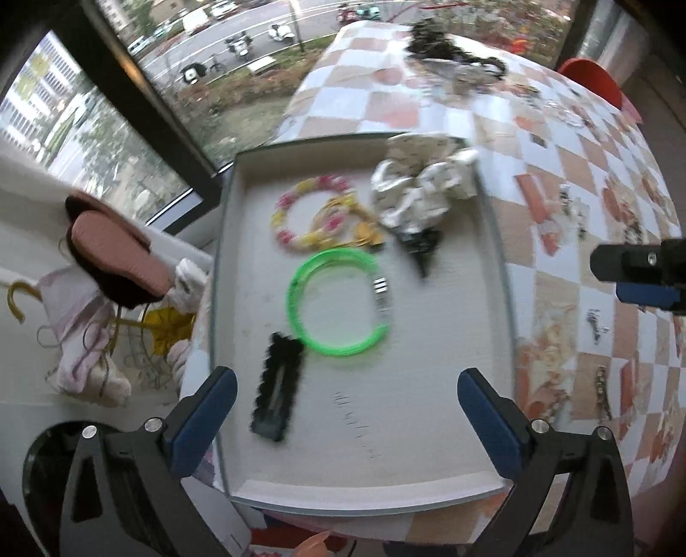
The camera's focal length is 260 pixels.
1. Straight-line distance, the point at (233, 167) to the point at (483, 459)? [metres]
It comes to 0.325 metres.
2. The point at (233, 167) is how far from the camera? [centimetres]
About 19.9 centimetres from the camera.
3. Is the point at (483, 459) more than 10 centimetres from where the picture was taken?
yep
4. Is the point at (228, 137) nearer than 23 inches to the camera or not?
nope
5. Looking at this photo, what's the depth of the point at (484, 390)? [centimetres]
8.3 centimetres from the camera.
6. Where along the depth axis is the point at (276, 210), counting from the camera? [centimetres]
Depth: 21.4 centimetres.
